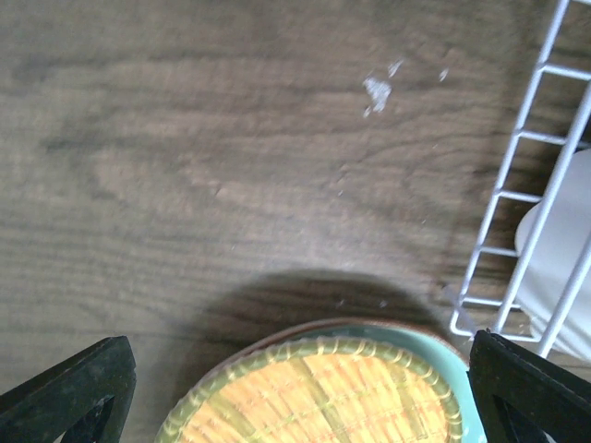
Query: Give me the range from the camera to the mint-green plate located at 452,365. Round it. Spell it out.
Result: Twenty-one centimetres.
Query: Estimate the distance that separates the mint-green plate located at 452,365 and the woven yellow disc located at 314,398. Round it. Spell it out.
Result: Eight centimetres.
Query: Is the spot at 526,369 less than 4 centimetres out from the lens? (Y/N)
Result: N.
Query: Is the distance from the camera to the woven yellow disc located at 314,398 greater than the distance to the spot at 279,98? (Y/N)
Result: Y.
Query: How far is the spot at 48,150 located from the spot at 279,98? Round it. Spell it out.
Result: Eleven centimetres.
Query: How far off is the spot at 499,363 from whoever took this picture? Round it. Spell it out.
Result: Eight centimetres.
